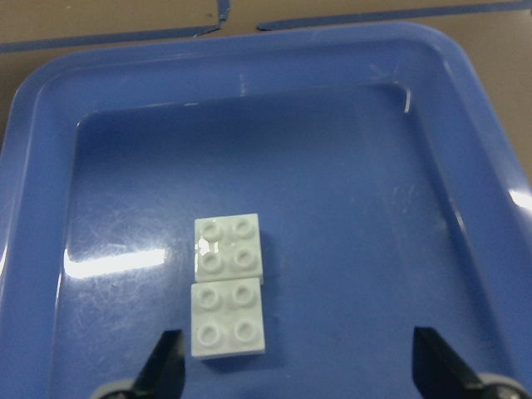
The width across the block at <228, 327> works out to 3 cm.
